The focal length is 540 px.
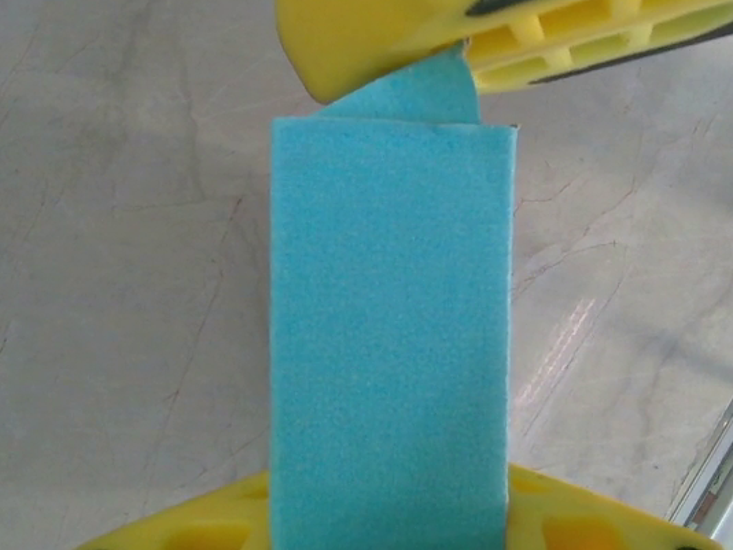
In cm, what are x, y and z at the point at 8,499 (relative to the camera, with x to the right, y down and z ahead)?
(-16.4, 10.3, 24.8)

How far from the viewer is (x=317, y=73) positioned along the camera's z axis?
0.077 m

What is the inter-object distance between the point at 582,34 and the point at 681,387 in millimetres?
279

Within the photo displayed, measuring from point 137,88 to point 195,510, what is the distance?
239 millimetres

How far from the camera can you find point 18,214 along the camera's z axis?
0.252 m

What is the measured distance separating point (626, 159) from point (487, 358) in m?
0.264

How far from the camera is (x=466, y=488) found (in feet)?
0.214

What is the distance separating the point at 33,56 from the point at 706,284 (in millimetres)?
359

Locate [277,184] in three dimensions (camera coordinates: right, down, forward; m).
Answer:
(-0.010, -0.011, 0.064)

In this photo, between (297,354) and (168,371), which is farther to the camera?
(168,371)

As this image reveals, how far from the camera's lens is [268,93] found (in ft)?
0.875

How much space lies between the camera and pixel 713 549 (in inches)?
2.40

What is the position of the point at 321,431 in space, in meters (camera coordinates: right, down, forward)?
(-0.005, 0.019, 0.065)

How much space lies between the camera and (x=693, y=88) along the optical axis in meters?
0.292

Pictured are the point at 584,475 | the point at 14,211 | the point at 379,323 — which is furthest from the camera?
the point at 584,475

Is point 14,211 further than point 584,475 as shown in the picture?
No

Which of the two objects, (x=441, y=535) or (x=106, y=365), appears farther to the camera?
(x=106, y=365)

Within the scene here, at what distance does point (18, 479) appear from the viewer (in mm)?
248

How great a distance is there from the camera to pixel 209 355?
259 mm

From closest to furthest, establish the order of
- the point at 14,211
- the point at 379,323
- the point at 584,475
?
the point at 379,323 → the point at 14,211 → the point at 584,475

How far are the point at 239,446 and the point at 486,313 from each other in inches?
8.78

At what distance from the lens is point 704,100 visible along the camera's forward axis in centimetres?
29.2

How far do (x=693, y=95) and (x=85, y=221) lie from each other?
0.323 meters
